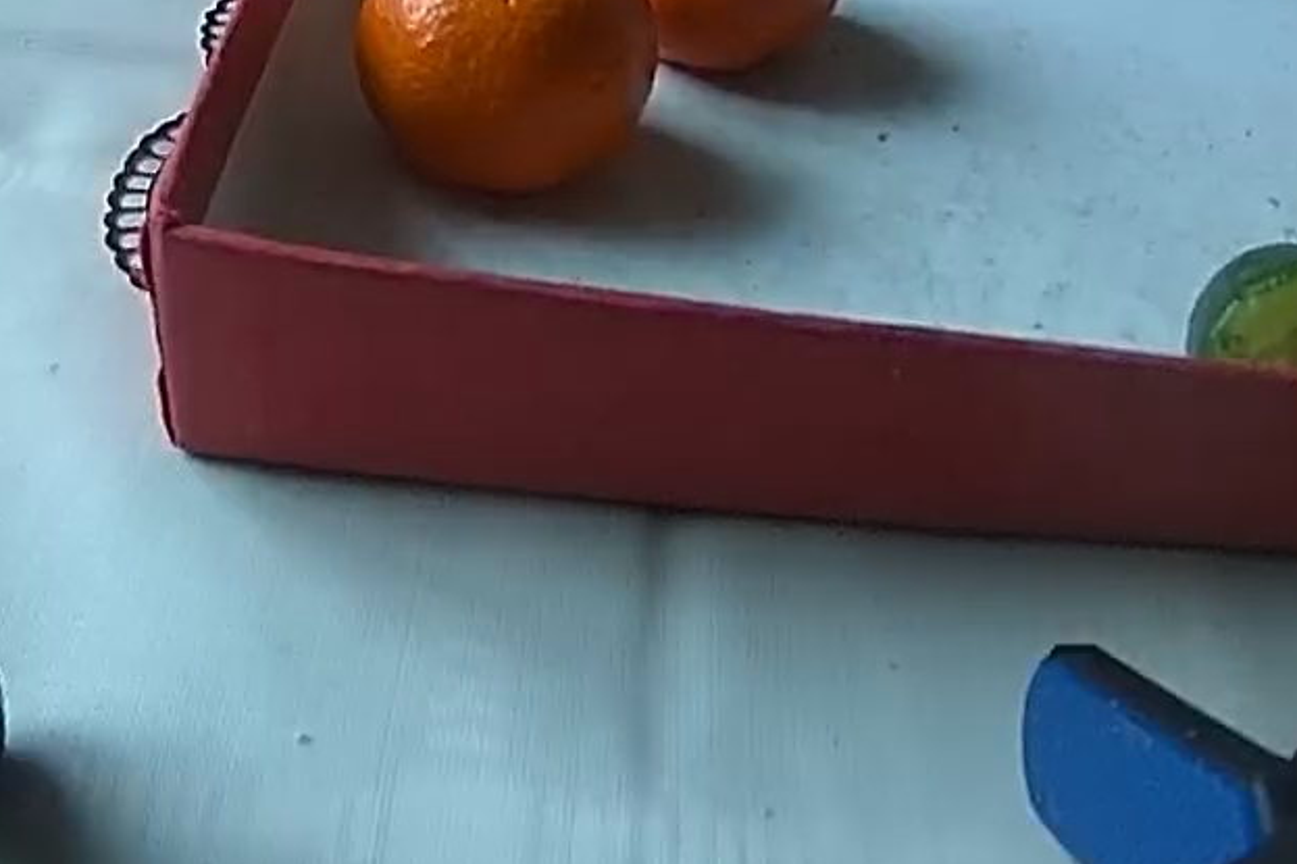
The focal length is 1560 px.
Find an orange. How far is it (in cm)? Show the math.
Position in the image: (496, 44)
Endpoints: (357, 54), (654, 54)
Apparent size = 654 - 357 = 297 px
True size ≈ 4.2 cm
Distance from the camera = focal length * true size / apparent size = 1560 * 4.2 / 297 = 22.1 cm
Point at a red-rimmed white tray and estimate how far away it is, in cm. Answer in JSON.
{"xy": [889, 280], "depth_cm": 22.1}
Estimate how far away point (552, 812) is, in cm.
14.7
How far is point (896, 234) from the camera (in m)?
0.23
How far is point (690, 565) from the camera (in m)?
0.18
